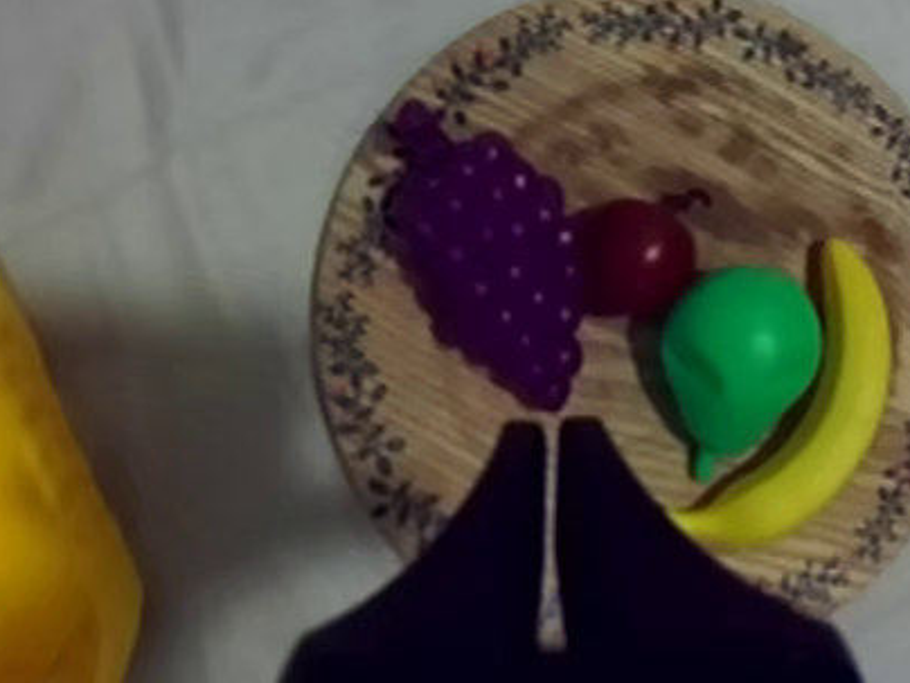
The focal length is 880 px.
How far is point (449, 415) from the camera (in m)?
0.38
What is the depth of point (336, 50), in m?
0.40
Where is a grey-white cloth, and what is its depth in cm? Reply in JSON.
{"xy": [111, 16], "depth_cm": 38.5}
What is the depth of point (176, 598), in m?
0.35
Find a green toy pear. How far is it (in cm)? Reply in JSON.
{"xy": [742, 355], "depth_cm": 34.2}
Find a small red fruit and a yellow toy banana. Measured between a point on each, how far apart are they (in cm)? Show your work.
Small red fruit: at (634, 258), depth ~ 35.8 cm
Yellow toy banana: at (832, 411), depth ~ 37.0 cm
Offset in the image plane ~ 11.5 cm
Depth offset = 37.0 - 35.8 = 1.2 cm
Total distance = sqrt(offset in the image plane**2 + depth offset**2) = sqrt(11.5**2 + 1.2**2) = 11.6 cm
